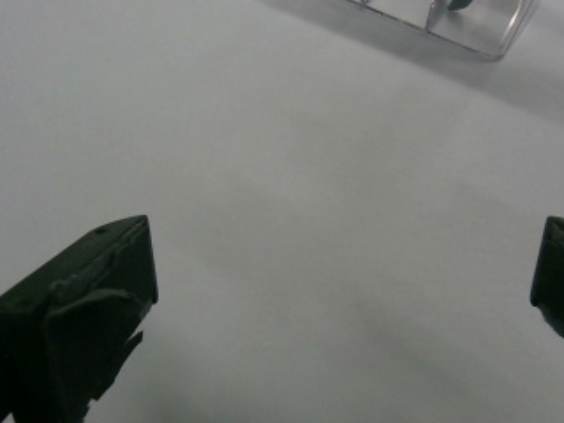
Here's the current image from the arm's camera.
1. Please tell me the depth of the surface at (330, 46) as seen from the camera. Give it in millimetres. Roughly is fine. Spell it out.
two hundred fifteen millimetres
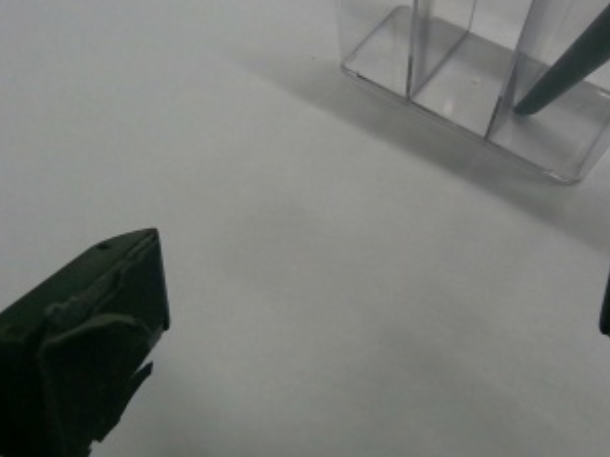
2. Please tell me the depth of the surface at (294, 217) as seen from the camera. Give it in millimetres. Roughly is fine. Spell it out.
one hundred ninety-three millimetres
